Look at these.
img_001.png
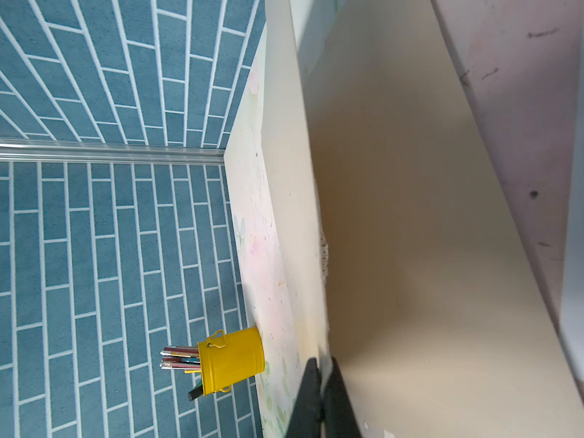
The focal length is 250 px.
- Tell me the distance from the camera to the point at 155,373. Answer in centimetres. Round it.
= 59
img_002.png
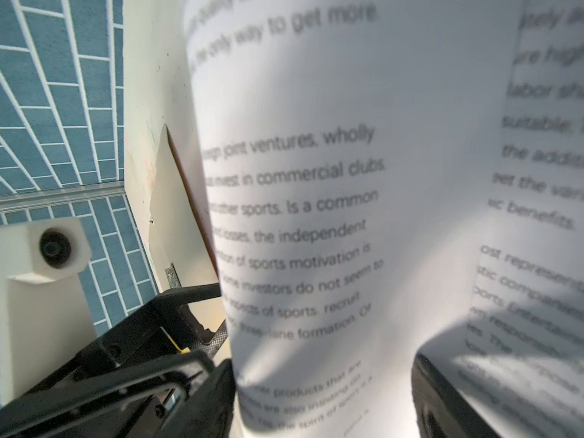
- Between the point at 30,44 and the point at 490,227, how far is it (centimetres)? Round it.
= 53
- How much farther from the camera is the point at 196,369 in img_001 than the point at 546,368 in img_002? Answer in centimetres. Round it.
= 45
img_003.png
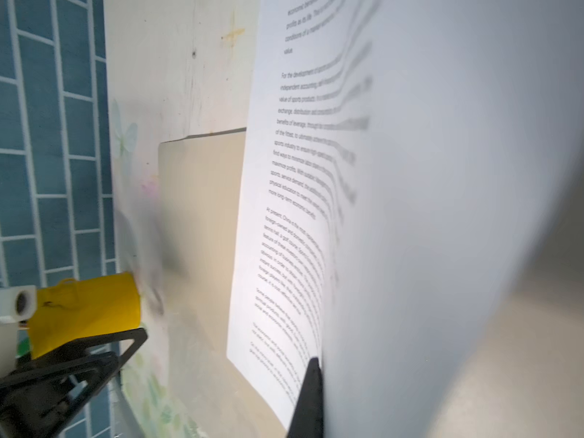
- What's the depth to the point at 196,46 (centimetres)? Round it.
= 25
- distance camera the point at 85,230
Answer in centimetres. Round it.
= 51
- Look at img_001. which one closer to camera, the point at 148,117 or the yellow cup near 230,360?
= yellow cup near 230,360
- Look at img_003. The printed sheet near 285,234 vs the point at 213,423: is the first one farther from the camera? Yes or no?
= No.
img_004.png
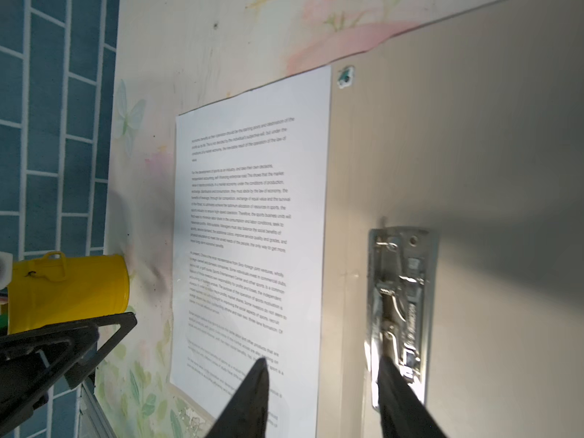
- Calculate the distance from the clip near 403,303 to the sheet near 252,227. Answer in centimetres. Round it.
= 14
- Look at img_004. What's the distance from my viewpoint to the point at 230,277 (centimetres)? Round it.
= 25
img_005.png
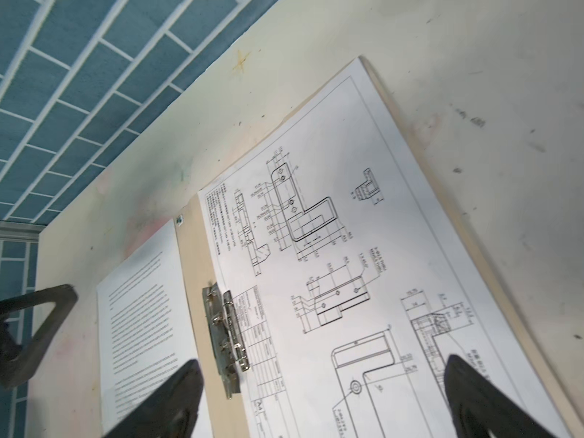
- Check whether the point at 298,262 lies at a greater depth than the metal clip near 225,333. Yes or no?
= No.
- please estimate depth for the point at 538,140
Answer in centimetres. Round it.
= 13
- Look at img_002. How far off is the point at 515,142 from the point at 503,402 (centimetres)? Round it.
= 7
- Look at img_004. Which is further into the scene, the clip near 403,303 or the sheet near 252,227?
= sheet
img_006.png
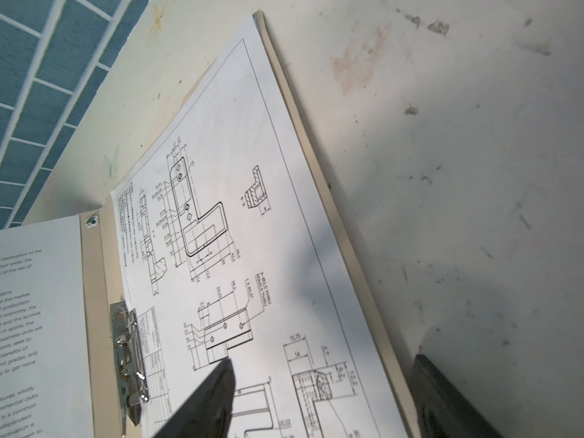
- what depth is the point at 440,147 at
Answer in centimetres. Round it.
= 9
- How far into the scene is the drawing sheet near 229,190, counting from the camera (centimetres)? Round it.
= 16
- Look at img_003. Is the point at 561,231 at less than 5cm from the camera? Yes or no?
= No.
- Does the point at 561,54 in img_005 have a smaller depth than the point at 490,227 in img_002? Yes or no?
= No.
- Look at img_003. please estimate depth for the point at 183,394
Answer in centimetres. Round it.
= 33
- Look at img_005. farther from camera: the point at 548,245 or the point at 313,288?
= point at 313,288
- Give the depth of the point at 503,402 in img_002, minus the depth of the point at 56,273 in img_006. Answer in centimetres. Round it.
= -19
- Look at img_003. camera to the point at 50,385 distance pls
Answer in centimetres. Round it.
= 22
